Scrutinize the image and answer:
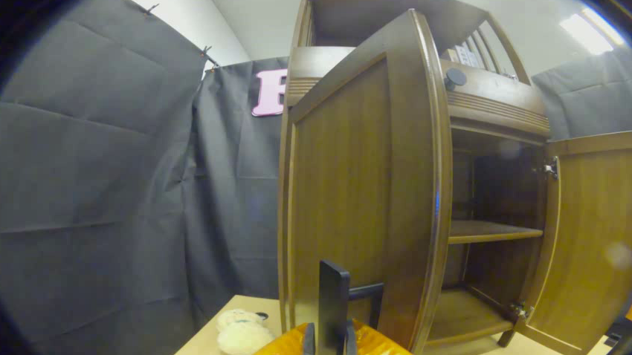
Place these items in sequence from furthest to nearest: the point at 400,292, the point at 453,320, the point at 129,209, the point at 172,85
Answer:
the point at 172,85, the point at 129,209, the point at 453,320, the point at 400,292

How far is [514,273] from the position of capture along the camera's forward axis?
0.42 metres

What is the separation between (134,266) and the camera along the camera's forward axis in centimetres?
58.4

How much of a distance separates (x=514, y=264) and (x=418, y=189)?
602 mm

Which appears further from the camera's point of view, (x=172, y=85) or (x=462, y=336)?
(x=172, y=85)

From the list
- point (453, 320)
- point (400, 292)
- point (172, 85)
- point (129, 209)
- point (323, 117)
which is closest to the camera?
point (400, 292)

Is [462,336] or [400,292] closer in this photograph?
[400,292]

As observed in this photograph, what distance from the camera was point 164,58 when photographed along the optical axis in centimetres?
78.1

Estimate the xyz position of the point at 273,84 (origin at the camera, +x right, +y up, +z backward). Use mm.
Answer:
(-208, 523, -1075)

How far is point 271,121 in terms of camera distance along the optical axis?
1027 millimetres

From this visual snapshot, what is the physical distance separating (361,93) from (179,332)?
3.541ft

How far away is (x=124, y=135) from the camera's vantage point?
61.8cm

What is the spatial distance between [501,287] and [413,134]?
0.67 metres

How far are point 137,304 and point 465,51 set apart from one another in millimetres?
1495

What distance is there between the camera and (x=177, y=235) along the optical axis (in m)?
0.81

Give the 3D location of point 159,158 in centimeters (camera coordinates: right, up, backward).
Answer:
(-61.8, 10.2, -79.7)

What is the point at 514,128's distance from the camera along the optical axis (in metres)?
0.35

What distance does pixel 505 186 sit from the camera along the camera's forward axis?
526mm

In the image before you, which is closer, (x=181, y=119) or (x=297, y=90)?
(x=297, y=90)

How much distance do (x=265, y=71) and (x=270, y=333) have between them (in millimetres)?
1236

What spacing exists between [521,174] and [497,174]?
0.344 feet

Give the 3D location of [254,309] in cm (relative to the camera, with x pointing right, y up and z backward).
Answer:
(-20.1, -47.1, -63.2)

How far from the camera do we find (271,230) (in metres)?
0.93
